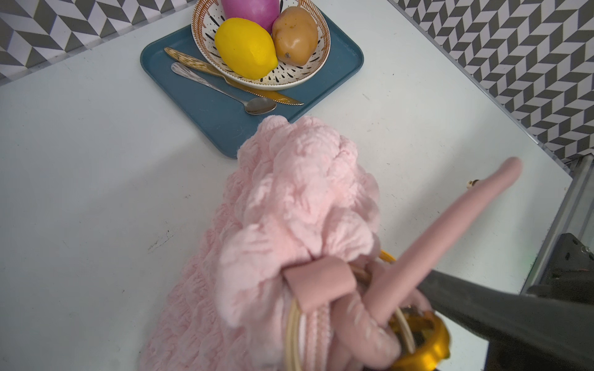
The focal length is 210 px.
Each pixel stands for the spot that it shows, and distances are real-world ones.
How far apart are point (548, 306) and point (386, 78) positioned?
0.414 meters

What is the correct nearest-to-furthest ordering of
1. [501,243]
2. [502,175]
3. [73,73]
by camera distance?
[502,175] < [73,73] < [501,243]

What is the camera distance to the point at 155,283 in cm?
24.0

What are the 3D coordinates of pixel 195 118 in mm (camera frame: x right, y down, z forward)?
(-163, -101, 303)

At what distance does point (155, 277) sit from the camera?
9.51 inches

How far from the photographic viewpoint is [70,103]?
0.284 metres

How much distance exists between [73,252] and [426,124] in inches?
21.17

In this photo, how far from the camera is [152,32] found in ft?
1.098

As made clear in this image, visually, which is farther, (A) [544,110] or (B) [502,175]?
(A) [544,110]

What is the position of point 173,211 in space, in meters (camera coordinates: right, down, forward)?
(-0.171, 0.022, 0.265)

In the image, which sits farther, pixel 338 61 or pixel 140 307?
pixel 338 61

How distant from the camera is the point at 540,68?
39.2 centimetres

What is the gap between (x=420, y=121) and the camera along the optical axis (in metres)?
0.382

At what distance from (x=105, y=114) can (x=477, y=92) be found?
0.666 meters

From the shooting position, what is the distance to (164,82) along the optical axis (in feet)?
1.025

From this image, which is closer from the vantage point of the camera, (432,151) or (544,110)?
(432,151)

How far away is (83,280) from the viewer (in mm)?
230

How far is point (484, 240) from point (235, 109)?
1.441 feet

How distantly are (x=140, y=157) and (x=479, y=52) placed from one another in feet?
2.108

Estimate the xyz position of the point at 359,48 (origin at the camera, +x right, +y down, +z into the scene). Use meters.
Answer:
(0.097, -0.253, 0.388)

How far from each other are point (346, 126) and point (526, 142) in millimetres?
395

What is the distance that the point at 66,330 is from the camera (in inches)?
8.49

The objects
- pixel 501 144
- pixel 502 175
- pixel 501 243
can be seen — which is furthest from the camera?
pixel 501 144
